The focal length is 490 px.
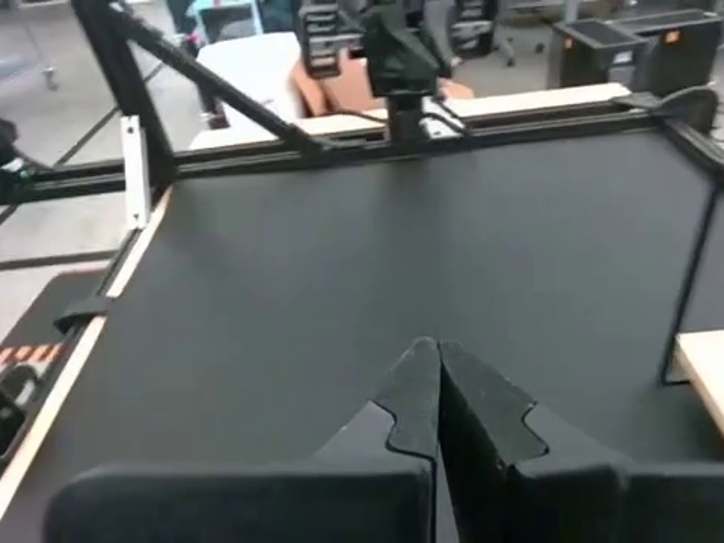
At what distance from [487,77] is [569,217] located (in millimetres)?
2775

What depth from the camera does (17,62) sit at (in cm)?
429.5

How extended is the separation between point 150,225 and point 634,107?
0.70 metres

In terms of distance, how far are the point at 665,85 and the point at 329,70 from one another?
7.609 feet

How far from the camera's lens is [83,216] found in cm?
255.6

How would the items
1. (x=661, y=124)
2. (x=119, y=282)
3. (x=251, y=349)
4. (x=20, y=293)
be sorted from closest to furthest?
(x=251, y=349), (x=119, y=282), (x=661, y=124), (x=20, y=293)

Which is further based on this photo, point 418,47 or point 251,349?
point 251,349

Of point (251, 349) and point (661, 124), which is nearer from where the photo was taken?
point (251, 349)

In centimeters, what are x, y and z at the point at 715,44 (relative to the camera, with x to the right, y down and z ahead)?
(160.2, -103.0, 210.4)

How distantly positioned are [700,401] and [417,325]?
0.765ft

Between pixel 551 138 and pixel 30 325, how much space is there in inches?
76.85

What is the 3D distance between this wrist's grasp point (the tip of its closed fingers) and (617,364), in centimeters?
34.0

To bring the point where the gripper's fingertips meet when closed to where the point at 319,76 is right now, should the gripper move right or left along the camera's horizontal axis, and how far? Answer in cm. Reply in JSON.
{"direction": "left", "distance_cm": 5.6}

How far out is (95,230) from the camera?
2.42 m

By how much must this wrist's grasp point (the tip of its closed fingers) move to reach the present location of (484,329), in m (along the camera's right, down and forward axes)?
(0.092, 0.033, 0.329)

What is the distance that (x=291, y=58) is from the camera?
2.15 m

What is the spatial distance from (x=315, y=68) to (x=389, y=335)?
24.4 cm

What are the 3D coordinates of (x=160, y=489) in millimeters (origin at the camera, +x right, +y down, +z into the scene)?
(-14, 16, 36)

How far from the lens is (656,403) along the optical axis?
0.35 m

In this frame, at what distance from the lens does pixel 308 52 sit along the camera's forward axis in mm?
417

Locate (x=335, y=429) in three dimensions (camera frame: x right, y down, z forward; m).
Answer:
(-0.020, 0.122, 0.383)

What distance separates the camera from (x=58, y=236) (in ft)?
8.01

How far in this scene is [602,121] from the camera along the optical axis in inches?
26.86

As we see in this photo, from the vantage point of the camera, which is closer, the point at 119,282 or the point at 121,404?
the point at 121,404

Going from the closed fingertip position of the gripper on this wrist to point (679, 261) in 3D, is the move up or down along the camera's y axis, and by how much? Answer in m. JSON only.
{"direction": "up", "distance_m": 0.029}

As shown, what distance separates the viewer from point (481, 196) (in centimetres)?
60.3

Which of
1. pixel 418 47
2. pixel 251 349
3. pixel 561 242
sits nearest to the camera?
pixel 418 47
